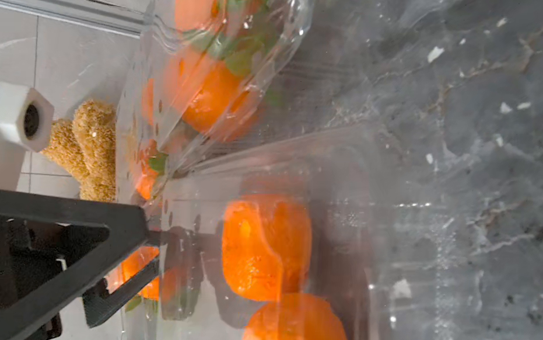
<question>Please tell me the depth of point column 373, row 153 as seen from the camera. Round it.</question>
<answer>19 centimetres.</answer>
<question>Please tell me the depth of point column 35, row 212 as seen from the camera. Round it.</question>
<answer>16 centimetres.</answer>
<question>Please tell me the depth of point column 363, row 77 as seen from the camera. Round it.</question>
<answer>20 centimetres.</answer>
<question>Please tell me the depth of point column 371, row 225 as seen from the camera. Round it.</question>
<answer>18 centimetres.</answer>
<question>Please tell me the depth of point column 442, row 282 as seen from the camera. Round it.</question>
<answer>15 centimetres.</answer>
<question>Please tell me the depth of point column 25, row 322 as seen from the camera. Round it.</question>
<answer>14 centimetres.</answer>
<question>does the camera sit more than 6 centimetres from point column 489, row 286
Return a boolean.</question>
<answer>True</answer>
